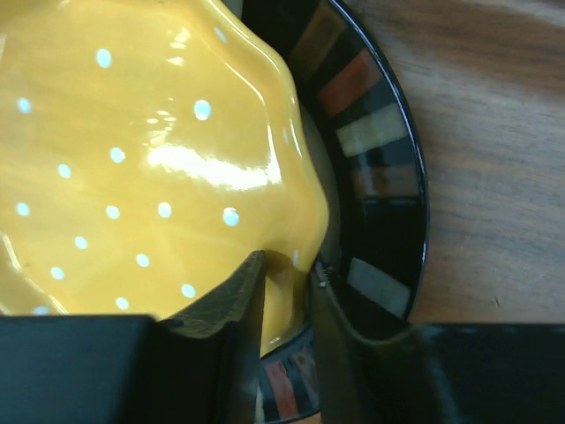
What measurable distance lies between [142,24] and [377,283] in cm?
13.6

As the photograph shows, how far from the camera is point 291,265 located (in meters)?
0.139

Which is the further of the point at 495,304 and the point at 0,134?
the point at 0,134

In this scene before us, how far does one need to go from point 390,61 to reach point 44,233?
0.600 feet

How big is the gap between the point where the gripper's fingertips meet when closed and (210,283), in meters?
0.037

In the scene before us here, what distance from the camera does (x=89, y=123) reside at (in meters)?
0.152

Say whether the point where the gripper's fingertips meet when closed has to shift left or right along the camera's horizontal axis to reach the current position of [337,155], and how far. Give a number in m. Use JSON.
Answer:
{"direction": "right", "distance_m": 0.020}

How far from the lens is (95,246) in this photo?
0.554ft

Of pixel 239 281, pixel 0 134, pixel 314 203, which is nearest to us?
pixel 239 281

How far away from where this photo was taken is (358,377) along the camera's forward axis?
0.053m

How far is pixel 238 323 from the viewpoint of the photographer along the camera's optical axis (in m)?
0.074

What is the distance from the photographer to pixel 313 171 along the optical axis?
0.128 m

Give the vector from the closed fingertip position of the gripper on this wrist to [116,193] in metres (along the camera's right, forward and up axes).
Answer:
(-0.078, 0.009, 0.029)

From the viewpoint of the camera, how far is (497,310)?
0.469ft

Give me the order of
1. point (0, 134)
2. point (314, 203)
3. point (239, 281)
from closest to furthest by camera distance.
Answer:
point (239, 281), point (314, 203), point (0, 134)

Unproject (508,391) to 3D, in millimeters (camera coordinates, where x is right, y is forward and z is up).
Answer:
(19, 30, -15)

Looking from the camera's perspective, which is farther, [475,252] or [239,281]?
[475,252]

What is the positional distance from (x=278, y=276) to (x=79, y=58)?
0.124m

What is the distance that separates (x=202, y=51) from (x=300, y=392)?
15.2cm

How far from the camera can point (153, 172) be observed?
0.149 metres

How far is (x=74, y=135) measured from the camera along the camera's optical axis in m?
0.156

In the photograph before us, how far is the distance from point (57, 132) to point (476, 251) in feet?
0.627

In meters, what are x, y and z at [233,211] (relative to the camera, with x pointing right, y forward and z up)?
(-0.023, 0.143, 0.002)

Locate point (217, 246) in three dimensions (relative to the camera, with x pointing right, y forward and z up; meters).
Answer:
(-0.031, 0.150, -0.013)

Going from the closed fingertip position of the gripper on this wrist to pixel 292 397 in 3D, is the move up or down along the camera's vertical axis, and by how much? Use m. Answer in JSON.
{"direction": "down", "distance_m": 0.067}

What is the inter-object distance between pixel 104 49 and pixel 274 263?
0.112 m

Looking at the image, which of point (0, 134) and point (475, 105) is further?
point (0, 134)
